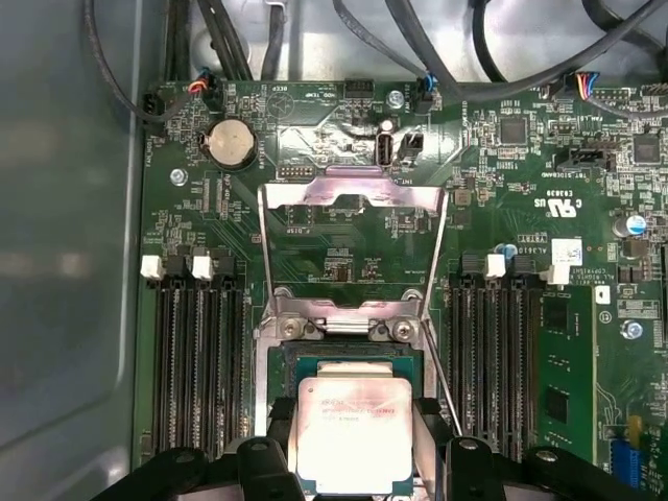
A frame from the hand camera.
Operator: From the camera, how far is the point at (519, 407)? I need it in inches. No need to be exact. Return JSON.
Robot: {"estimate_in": 7}
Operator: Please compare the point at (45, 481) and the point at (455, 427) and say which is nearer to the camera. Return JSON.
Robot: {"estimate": "point at (45, 481)"}
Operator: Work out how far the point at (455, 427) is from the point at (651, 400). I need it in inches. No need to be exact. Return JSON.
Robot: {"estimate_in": 3}
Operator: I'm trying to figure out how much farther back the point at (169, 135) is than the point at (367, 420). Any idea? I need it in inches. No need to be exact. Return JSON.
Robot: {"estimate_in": 1}
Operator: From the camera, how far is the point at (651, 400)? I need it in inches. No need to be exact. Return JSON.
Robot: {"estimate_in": 7}
